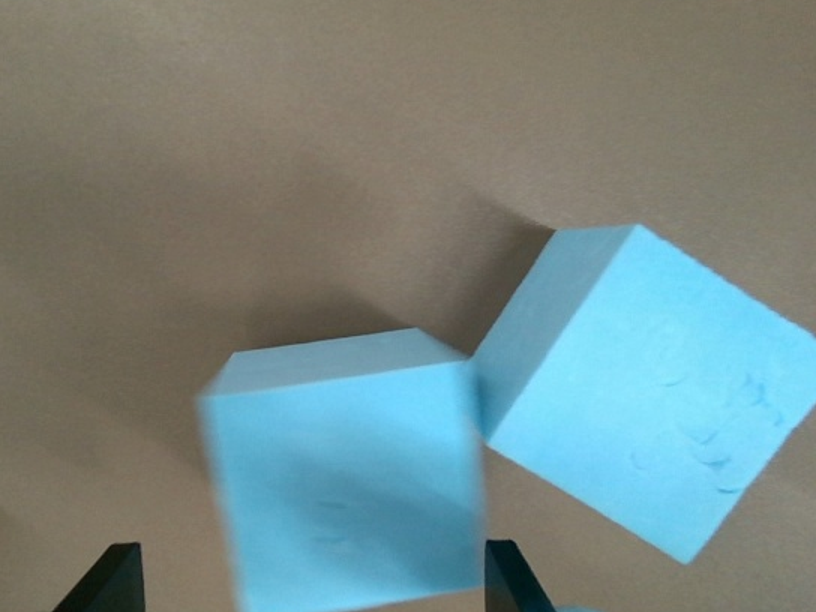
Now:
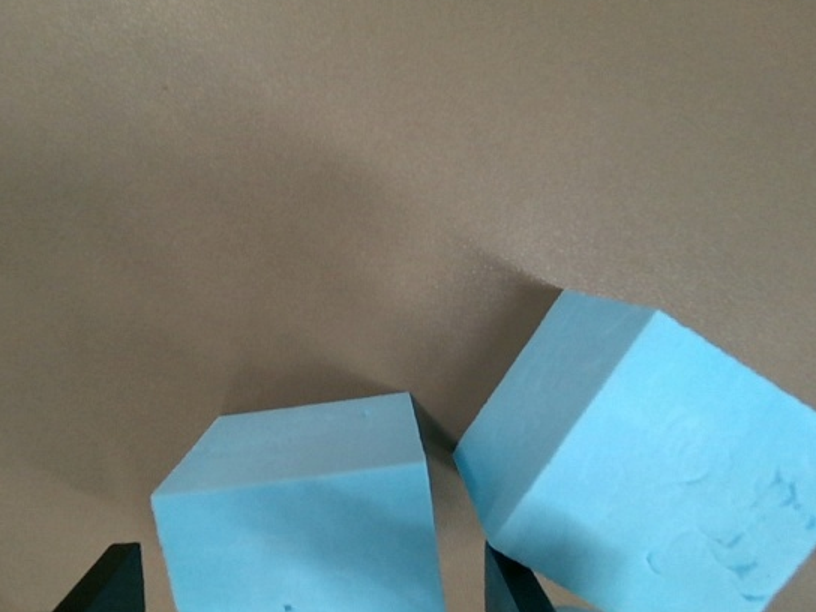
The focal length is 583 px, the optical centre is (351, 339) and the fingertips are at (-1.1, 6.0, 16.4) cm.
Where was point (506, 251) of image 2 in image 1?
[502, 194]
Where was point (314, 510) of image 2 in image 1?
[349, 409]
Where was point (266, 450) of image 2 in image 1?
[296, 366]
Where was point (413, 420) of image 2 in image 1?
[427, 341]
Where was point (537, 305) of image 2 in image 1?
[532, 245]
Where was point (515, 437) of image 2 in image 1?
[511, 355]
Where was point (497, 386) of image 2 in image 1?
[496, 319]
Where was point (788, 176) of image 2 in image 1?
[766, 120]
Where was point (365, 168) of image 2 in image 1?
[369, 116]
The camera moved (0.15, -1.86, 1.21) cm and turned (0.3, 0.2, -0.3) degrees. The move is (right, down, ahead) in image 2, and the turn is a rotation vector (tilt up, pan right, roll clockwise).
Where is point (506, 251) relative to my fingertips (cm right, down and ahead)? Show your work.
In image 1: (502, 194)
Lens distortion: small
Without the rotation = (502, 194) rotated by (-0.3, -0.2, 0.3) degrees = (500, 198)
Disparity in y = 198 − 251 = -53 px
Pixels from centre = 198 − 339 = -141 px
Depth = (focal length × move down − pixels from centre × move ahead) / disparity = (583 × (-1.86) − (-141) × 1.21) / (-53) = (-1084.38 − (-170.61)) / (-53) = -913.77 / (-53) = 17.2 cm
Right of the camera = (x − centre x) × depth / focal length = (506 − 351) × 17.2 / 583 = 4.6 cm
Down from the camera = (y − centre y) × depth / focal length = (251 − 339) × 17.2 / 583 = -2.6 cm
Offset = (right, down, depth) − fingertips = (4.6, -2.6, 17.2) − (-1.1, 6.0, 16.4) = (5.7, -8.6, 0.8) cm
Between the fingers? no
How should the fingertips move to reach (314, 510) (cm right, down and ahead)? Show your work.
In image 1: (349, 409)
Lens distortion: small
Without the rotation = (349, 409) rotated by (-0.3, -0.2, 0.3) degrees = (347, 412)
Disparity in y = 412 − 510 = -98 px
Pixels from centre = 412 − 339 = 73 px
Depth = (focal length × move down − pixels from centre × move ahead) / disparity = (583 × (-1.86) − 73 × 1.21) / (-98) = (-1084.38 − 88.33) / (-98) = -1172.71 / (-98) = 12.0 cm
Right of the camera = (x − centre x) × depth / focal length = (314 − 351) × 12.0 / 583 = -0.8 cm
Down from the camera = (y − centre y) × depth / focal length = (510 − 339) × 12.0 / 583 = 3.5 cm
Offset = (right, down, depth) − fingertips = (-0.8, 3.5, 12.0) − (-1.1, 6.0, 16.4) = (0.3, -2.5, -4.4) cm
Between the fingers? no
